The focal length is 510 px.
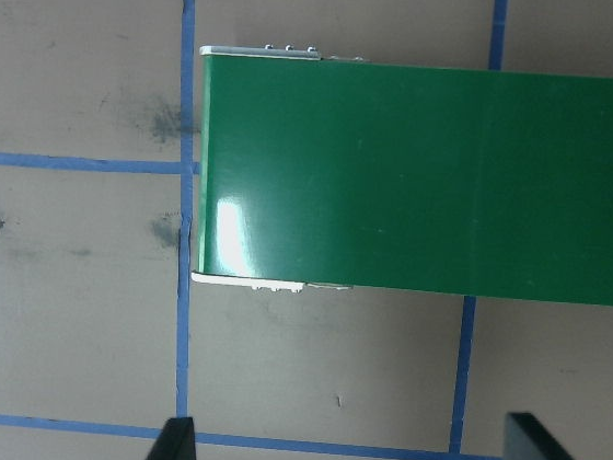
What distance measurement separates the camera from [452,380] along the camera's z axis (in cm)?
42.6

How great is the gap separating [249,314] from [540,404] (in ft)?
0.847

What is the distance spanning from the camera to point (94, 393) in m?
0.450

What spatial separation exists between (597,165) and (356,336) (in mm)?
221

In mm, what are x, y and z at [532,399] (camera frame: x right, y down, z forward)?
(191, 143, 423)

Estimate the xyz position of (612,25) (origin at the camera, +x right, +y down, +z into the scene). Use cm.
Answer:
(23.3, -15.6, 38.5)

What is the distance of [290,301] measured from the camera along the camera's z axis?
427mm

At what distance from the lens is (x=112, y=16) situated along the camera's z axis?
1.344 feet

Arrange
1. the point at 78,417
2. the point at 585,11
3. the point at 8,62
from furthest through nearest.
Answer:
1. the point at 78,417
2. the point at 8,62
3. the point at 585,11

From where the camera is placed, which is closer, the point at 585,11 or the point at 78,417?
the point at 585,11

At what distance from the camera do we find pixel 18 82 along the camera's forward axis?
1.382ft

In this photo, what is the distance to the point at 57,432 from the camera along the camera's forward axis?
0.457 meters

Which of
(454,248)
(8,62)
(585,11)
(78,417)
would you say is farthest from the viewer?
(78,417)

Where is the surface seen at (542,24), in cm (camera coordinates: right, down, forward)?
(18.1, -15.7, 38.8)

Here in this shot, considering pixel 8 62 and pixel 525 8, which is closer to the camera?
pixel 525 8

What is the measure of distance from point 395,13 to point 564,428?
14.55 inches

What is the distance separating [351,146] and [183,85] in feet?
0.526

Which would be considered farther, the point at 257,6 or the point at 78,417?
the point at 78,417

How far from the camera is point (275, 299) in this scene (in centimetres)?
42.8

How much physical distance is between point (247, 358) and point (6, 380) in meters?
0.223

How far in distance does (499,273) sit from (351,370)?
0.157 meters

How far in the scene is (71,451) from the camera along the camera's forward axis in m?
0.458

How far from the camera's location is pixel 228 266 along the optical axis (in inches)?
13.91
